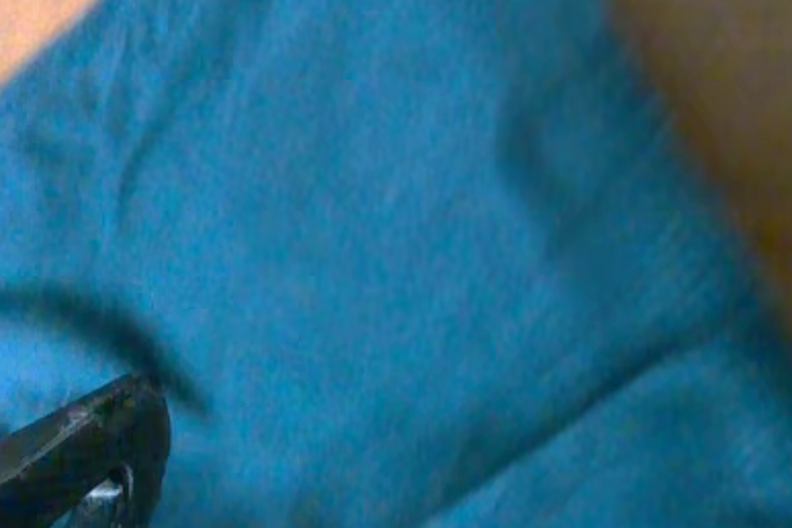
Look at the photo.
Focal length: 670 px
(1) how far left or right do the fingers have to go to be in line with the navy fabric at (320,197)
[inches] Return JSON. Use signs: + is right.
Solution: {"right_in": -2.1}
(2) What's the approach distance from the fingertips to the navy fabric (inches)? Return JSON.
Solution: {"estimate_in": 4.6}
